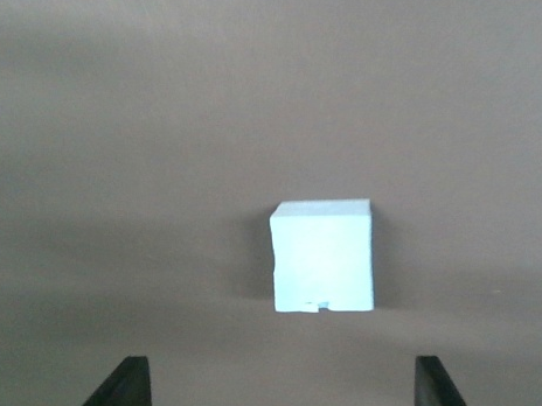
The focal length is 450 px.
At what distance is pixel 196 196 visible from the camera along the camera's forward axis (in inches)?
13.28

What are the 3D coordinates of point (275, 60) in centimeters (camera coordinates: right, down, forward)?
(0.3, -9.9, 31.5)

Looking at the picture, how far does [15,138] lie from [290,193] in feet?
0.685

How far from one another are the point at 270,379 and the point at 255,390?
0.016 metres

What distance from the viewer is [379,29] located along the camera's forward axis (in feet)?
0.992

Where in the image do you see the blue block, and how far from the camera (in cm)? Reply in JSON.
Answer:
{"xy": [324, 256], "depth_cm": 27.1}

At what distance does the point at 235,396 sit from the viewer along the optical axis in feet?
1.174

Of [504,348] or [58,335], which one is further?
[58,335]

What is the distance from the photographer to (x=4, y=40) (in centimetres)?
33.9

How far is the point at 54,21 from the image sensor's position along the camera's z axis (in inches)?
13.08

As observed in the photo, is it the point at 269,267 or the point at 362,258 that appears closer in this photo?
the point at 362,258

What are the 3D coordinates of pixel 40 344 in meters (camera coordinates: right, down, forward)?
(-0.185, 0.115, 0.373)

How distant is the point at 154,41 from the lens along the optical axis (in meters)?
0.324

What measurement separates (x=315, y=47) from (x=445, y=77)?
0.091 meters

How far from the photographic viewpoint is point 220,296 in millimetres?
347

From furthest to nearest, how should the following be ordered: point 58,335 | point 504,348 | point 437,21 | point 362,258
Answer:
point 58,335 → point 504,348 → point 437,21 → point 362,258

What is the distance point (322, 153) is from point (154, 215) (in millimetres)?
133

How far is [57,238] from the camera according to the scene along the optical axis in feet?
1.172
